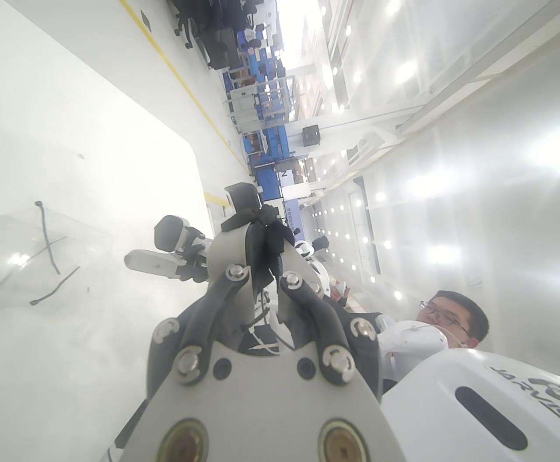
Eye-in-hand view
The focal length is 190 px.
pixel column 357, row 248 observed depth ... 639.9 cm
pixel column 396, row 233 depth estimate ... 493.6 cm
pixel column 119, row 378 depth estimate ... 29.6 cm
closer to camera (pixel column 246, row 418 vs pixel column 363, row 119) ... Pixel column 246, row 418
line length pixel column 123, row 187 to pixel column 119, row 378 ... 32.9 cm
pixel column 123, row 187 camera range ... 38.6 cm
